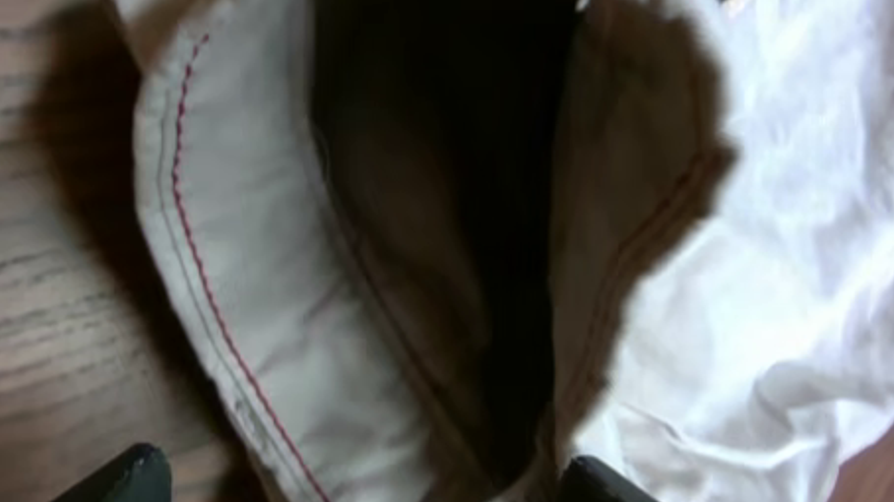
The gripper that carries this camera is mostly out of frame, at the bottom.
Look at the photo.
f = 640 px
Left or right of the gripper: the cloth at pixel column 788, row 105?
right
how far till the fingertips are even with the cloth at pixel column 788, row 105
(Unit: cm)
roughly 19.4 centimetres
